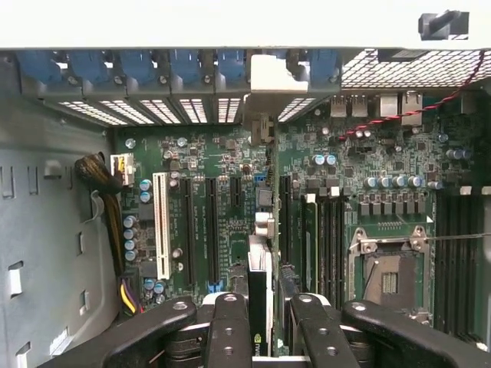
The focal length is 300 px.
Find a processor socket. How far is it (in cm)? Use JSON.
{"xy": [387, 279], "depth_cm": 27.0}
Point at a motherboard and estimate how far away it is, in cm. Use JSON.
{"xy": [222, 165], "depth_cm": 25.4}
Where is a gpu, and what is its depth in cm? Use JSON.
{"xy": [260, 295], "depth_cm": 13.7}
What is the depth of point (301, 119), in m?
0.257
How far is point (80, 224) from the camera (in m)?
0.196
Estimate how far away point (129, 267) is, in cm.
25.2
